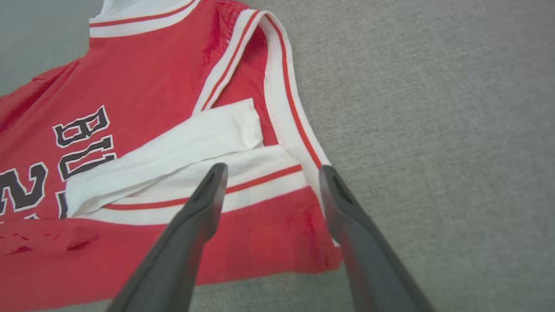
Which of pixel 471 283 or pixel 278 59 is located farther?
pixel 278 59

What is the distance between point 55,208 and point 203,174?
0.444 feet

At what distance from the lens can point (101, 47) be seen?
0.204 m

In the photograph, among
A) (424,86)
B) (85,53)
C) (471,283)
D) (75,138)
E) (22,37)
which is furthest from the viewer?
(22,37)

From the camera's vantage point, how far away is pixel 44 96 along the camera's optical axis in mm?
213

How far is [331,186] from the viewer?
9.0cm

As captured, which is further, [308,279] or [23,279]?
[23,279]

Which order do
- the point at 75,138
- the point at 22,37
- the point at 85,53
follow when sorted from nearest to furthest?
the point at 75,138 < the point at 85,53 < the point at 22,37

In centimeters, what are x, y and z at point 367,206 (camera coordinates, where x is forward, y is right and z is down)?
(12.7, 4.9, 2.7)

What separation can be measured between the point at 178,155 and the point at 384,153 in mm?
124

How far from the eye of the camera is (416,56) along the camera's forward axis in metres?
0.145

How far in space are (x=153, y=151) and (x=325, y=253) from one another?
125 mm

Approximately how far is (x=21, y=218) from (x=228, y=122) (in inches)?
7.81

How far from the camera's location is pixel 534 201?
11.0cm

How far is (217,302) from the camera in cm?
13.4

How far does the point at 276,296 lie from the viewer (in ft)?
0.417

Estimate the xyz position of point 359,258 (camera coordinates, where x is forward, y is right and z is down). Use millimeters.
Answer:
(67, 24, 30)

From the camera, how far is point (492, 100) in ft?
0.416

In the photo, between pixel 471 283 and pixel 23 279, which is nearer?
pixel 471 283

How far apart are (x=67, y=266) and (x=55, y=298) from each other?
0.94 inches

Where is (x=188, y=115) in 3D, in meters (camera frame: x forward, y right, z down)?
(0.167, -0.064, -0.029)

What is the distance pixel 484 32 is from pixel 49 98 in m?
0.351

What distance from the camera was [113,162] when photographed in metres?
0.154
